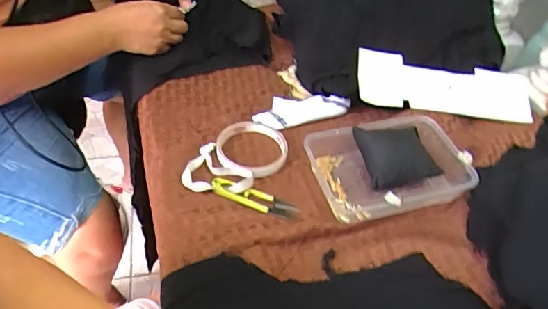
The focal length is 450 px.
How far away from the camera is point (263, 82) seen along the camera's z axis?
2.111 ft

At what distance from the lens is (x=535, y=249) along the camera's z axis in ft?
1.29

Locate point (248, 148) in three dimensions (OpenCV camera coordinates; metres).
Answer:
(-0.031, -0.007, 0.553)

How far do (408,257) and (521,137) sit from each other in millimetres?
251

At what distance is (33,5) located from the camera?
0.71 metres

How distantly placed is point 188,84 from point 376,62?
0.26m

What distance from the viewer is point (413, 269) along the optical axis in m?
0.46

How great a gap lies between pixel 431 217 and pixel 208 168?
10.24 inches

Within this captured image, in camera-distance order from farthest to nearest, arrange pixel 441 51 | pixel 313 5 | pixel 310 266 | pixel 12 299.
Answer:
pixel 313 5 > pixel 441 51 > pixel 310 266 > pixel 12 299

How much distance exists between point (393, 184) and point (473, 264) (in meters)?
0.12

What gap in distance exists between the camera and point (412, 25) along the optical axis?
0.61 meters

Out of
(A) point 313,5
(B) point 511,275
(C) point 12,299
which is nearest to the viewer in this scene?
(C) point 12,299

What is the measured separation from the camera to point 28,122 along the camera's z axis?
0.70 meters

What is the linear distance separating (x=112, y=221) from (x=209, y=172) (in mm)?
337

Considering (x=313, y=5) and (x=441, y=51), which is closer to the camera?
(x=441, y=51)

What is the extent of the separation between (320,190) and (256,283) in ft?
0.45

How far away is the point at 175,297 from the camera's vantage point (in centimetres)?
41.6

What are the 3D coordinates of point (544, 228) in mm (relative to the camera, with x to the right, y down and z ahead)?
(243, 66, 402)

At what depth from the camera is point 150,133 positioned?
0.57 m

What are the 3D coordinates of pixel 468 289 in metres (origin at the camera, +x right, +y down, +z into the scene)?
(0.196, 0.136, 0.451)

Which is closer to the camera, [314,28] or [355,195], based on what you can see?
[355,195]

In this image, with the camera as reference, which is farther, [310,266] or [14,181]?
[14,181]

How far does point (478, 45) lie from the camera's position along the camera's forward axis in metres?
0.63
